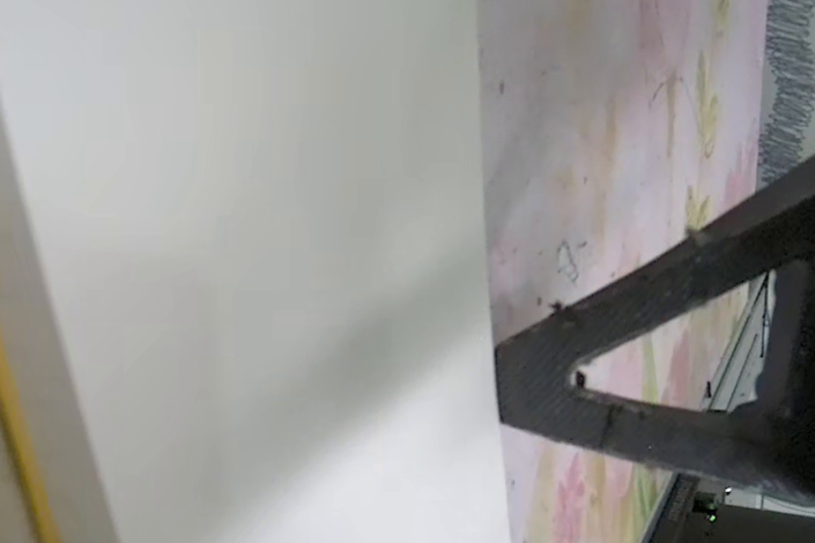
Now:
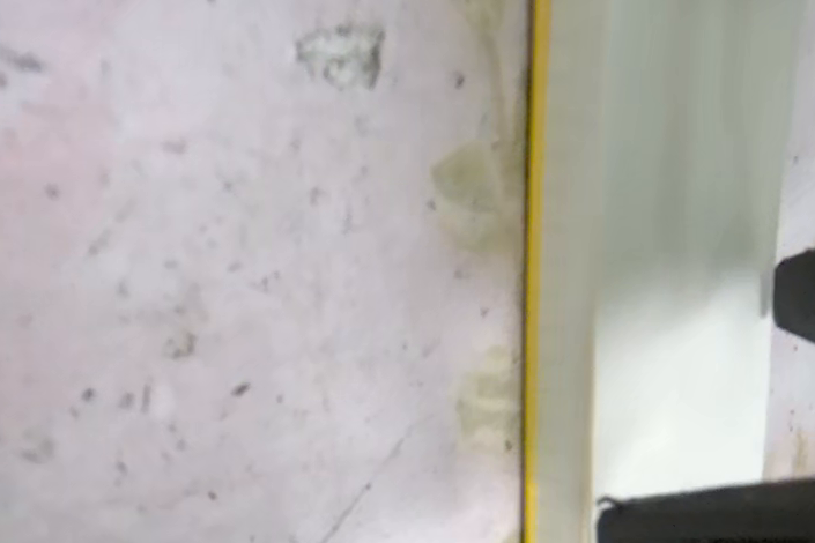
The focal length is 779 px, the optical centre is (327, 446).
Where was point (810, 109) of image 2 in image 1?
[513, 15]
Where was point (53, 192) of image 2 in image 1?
out of view
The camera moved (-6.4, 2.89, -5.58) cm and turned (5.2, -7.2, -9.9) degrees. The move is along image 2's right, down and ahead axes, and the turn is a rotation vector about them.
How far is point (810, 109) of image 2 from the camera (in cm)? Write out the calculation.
Match in image 1: (513, 15)
Lens distortion: small, but non-square pixels can throw off triangulation
Depth ≈ 21.9 cm
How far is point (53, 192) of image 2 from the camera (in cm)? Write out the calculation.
Match in image 1: out of view, so can't triangulate
Depth ≈ 6.8 cm
